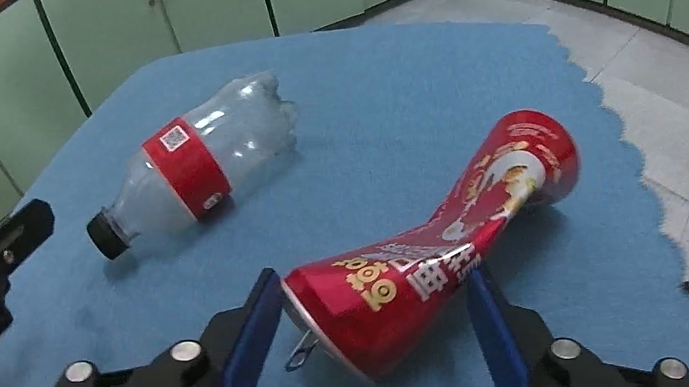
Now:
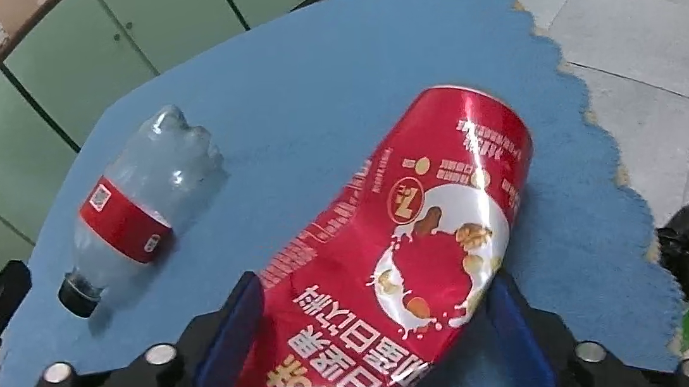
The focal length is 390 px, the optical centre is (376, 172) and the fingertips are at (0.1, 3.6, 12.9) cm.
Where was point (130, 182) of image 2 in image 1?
[210, 132]
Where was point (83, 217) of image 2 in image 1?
[148, 154]
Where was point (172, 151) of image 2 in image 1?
[260, 116]
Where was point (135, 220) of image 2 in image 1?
[208, 171]
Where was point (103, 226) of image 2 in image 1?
[172, 168]
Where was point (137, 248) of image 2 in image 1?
[198, 202]
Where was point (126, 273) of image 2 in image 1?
[165, 226]
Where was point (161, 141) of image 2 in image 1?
[252, 102]
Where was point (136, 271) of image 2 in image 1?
[186, 225]
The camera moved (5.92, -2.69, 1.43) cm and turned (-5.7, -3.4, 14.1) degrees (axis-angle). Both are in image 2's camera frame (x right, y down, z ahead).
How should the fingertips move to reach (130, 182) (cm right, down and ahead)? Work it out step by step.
Match in image 1: (210, 132)
Lens distortion: too large to triangulate
Depth by eye ≈ 19.9 cm
Right of the camera ≈ -14.7 cm
Down from the camera ≈ 0.6 cm
From the fingertips = (right, down, depth) - fingertips = (-14.7, 0.6, 19.9) - (0.1, 3.6, 12.9) = (-14.8, -3.0, 7.0) cm
Between the fingers? no
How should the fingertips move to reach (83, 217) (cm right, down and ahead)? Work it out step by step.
Match in image 1: (148, 154)
Lens distortion: too large to triangulate
Depth by eye ≈ 18.8 cm
Right of the camera ≈ -17.9 cm
Down from the camera ≈ 2.8 cm
From the fingertips = (right, down, depth) - fingertips = (-17.9, 2.8, 18.8) - (0.1, 3.6, 12.9) = (-18.0, -0.8, 5.9) cm
Between the fingers? no
